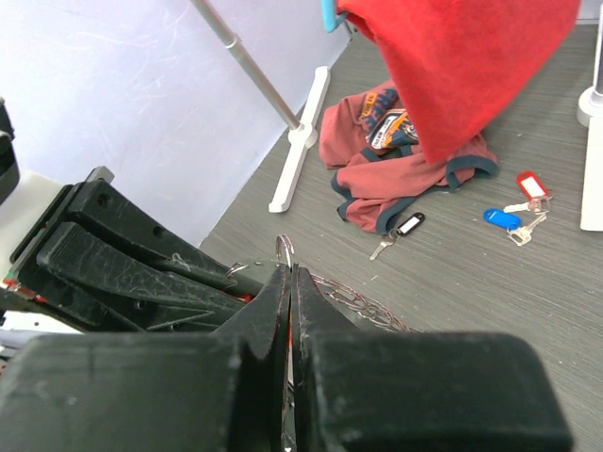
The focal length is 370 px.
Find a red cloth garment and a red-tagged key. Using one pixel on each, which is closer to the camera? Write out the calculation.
Red cloth garment: pixel (383, 176), depth ≈ 56.4 cm
Red-tagged key: pixel (532, 187), depth ≈ 48.2 cm
Depths: 48.2 < 56.4
Closer to the camera: red-tagged key
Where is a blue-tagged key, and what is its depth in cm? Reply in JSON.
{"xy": [510, 221], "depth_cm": 47.9}
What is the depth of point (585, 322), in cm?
39.5
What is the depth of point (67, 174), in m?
0.661
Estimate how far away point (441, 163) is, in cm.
52.7
